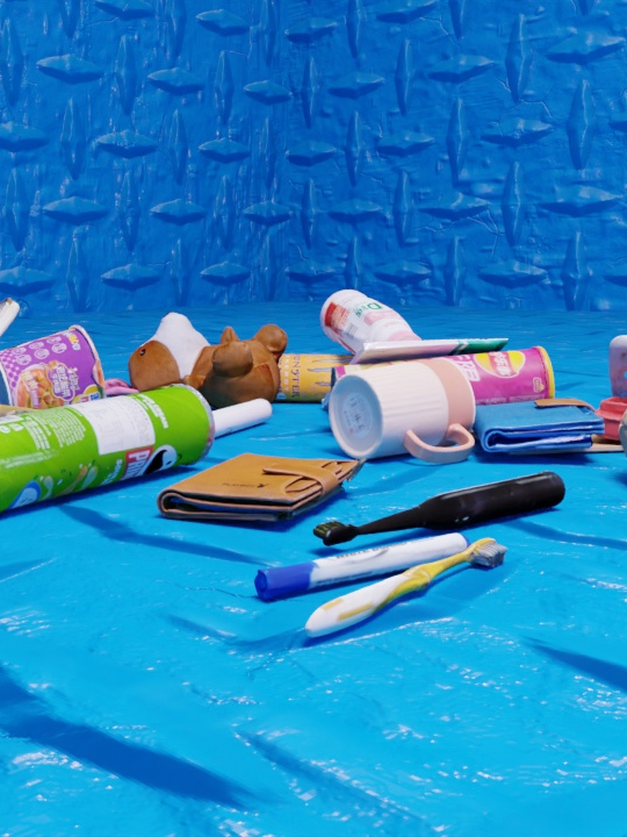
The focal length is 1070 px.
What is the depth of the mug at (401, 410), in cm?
95.2
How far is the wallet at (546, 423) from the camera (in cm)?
96.6
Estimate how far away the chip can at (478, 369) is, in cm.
106.7
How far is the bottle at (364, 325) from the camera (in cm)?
123.5
